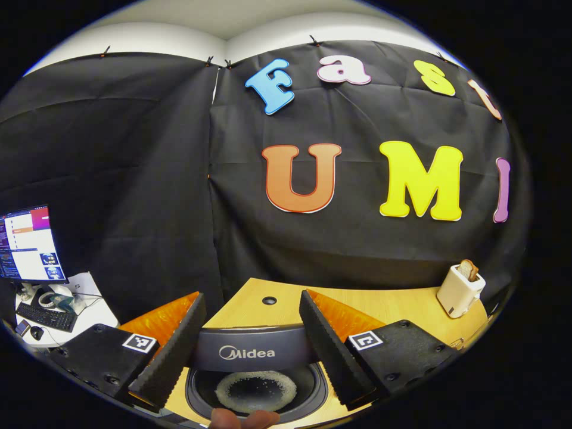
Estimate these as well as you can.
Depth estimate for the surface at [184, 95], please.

611 mm.

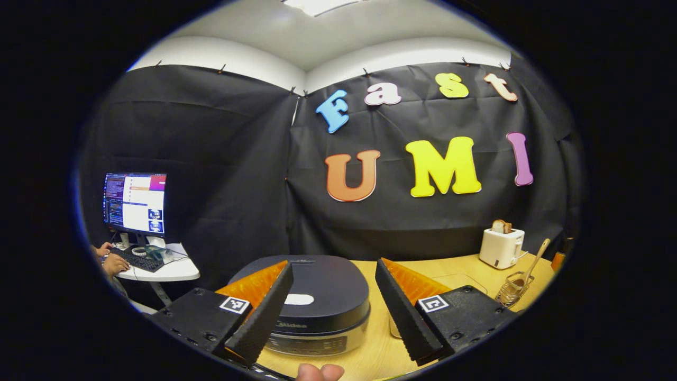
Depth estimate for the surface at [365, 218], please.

749 mm.

